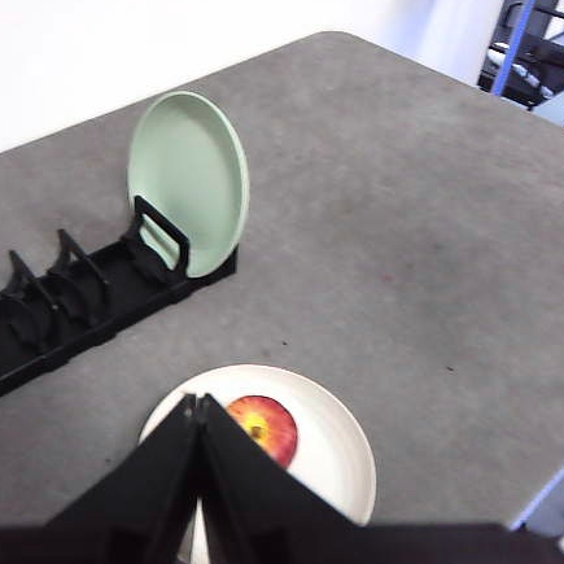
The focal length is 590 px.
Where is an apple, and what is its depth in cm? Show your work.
Position in the image: (263, 419)
Opposite edges: (242, 397), (295, 450)
Apparent span = √((295 - 242)² + (450 - 397)²) = 75 px
Actual span ≈ 6.9 cm
Depth = focal length × actual span / apparent span = 590 × 6.9 / 75 = 54.3 cm
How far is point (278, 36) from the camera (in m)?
1.089
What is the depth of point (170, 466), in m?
0.096
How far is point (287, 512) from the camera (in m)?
0.081
